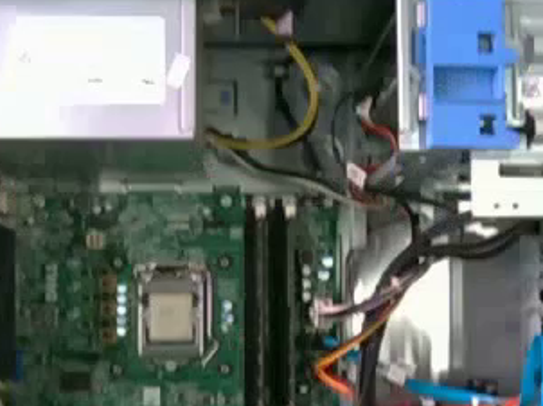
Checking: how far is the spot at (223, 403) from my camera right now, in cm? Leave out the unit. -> 49
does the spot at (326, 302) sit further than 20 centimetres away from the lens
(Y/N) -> Y
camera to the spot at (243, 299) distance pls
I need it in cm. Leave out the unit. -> 49
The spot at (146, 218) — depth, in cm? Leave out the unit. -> 50
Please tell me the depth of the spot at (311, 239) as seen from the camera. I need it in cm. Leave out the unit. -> 50
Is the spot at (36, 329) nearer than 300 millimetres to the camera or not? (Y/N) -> N
